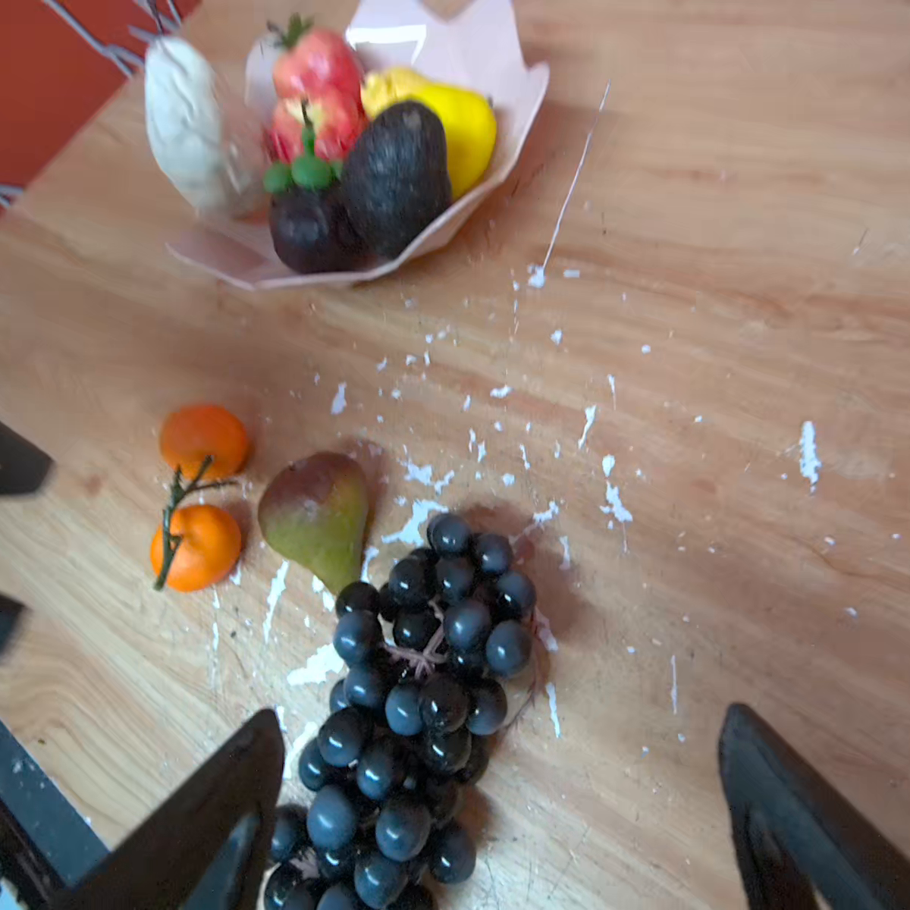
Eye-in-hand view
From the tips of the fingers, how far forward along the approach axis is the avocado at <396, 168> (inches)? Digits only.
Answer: 8.5
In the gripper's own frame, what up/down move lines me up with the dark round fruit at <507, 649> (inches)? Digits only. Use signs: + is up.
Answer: -2.4
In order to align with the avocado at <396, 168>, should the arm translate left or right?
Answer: left
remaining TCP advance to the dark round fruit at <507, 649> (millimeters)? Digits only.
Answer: 76
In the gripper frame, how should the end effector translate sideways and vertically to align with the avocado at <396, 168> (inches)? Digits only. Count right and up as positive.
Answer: (-2.2, 3.5)
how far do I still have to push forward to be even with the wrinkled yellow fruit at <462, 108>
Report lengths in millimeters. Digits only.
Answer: 284
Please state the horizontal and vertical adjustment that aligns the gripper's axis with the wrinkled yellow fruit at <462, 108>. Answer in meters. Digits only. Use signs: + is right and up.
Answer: (-0.028, 0.118)
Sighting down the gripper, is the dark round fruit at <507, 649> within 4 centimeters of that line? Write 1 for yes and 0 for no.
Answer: 0
